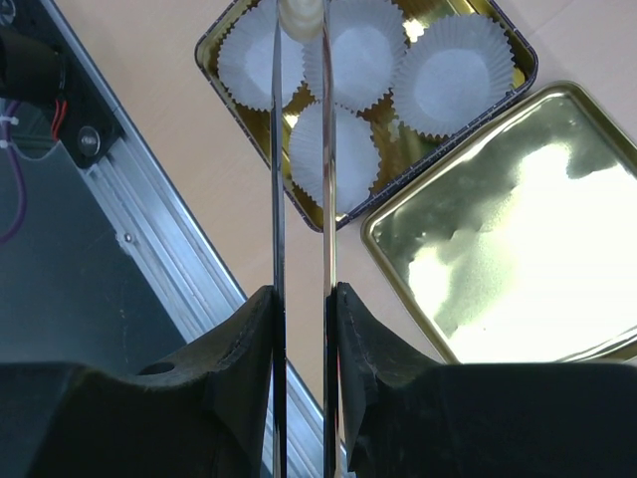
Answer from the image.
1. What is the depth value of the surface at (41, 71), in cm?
37.1 cm
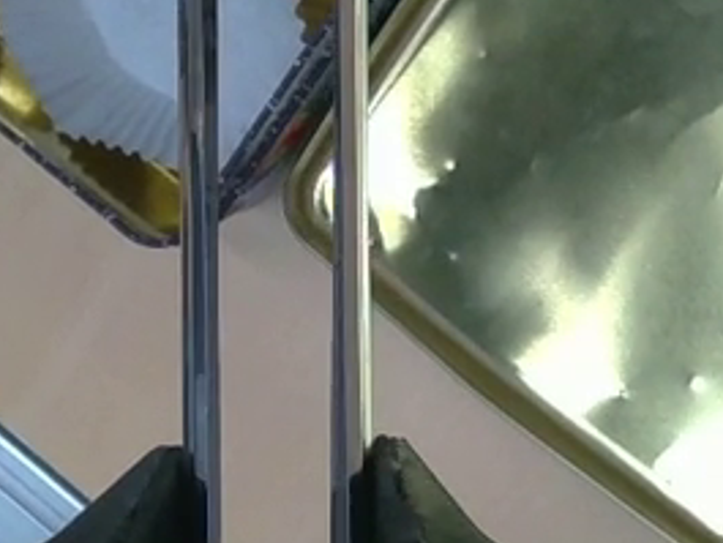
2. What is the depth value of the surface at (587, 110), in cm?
28.3 cm
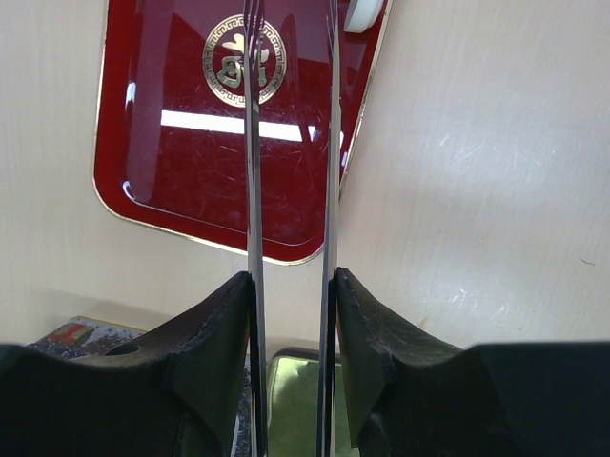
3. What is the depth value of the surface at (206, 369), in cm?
7.9 cm
